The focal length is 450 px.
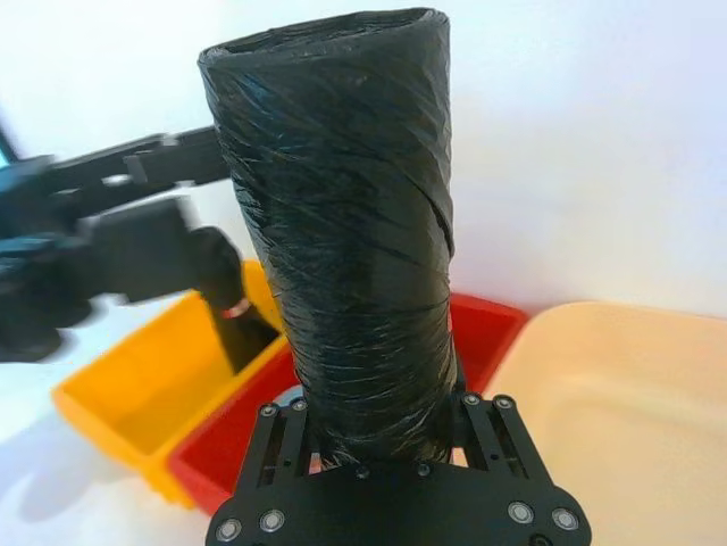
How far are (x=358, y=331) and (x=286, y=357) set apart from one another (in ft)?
0.961

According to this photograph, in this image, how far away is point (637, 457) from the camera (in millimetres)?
311

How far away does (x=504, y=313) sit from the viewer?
1.206 ft

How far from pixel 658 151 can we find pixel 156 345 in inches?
18.70

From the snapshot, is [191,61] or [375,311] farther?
[191,61]

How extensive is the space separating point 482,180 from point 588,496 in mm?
234

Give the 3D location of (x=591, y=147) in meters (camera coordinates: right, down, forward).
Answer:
(0.144, -0.080, 0.283)

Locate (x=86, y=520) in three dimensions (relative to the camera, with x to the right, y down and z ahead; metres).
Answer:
(-0.230, 0.205, 0.365)

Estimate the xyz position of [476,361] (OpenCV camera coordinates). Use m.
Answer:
(0.099, 0.079, 0.400)

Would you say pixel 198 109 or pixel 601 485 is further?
pixel 198 109

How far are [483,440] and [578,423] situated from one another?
25.7cm

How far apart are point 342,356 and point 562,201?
264mm

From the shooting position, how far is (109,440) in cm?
34.0

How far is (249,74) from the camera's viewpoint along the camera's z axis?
0.214 ft

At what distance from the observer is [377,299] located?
9.5 cm

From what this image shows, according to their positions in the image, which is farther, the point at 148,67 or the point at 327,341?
the point at 148,67

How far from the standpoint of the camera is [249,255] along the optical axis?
0.569m

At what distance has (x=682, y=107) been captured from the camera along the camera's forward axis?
0.243m

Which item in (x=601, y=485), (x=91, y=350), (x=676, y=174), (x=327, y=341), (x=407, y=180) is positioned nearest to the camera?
(x=407, y=180)

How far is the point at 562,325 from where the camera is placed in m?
0.350

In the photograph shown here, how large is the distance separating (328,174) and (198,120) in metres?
0.473

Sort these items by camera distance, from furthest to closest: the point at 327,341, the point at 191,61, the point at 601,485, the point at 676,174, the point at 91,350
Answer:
1. the point at 91,350
2. the point at 191,61
3. the point at 601,485
4. the point at 676,174
5. the point at 327,341

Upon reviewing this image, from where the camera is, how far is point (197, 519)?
34.4 centimetres
